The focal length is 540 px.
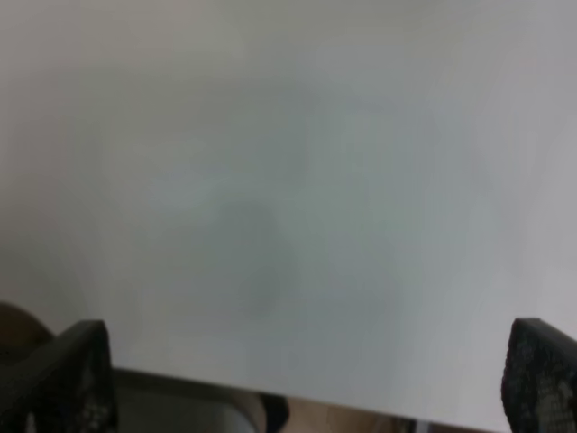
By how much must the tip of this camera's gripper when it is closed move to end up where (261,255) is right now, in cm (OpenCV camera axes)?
(-1.9, -1.1, 18.5)

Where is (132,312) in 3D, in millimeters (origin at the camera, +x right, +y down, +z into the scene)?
(-86, 52, 307)

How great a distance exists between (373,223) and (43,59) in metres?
0.21

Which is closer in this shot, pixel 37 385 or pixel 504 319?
pixel 37 385

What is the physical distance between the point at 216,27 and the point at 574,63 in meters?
0.20

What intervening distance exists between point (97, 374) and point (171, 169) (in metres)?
0.20

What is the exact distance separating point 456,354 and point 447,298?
0.03 metres

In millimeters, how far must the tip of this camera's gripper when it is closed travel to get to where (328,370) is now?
191

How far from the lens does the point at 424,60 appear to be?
0.30 metres

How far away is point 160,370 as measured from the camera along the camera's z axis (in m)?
0.31

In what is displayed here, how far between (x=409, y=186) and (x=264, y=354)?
0.12 metres

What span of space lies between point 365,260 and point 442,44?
125mm

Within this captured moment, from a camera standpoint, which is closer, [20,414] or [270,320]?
[20,414]

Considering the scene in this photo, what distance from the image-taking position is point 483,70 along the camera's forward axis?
297 millimetres

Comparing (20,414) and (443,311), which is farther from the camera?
(443,311)

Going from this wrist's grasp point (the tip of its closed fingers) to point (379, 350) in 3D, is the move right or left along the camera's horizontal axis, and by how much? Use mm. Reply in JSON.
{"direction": "right", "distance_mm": 47}

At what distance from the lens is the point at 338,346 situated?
30.2 cm

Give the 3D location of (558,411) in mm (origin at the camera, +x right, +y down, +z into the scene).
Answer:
(49, 34, 98)

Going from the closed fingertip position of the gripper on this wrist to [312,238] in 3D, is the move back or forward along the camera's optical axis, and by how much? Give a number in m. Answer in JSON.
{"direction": "forward", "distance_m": 0.183}

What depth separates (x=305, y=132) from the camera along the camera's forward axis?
302 mm

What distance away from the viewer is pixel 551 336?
106mm

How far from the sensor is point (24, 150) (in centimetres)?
31.0

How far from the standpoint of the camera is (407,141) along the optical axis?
299 millimetres

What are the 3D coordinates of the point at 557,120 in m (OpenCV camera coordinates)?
(0.146, -0.053, 0.295)

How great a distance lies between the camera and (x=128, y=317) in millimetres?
307
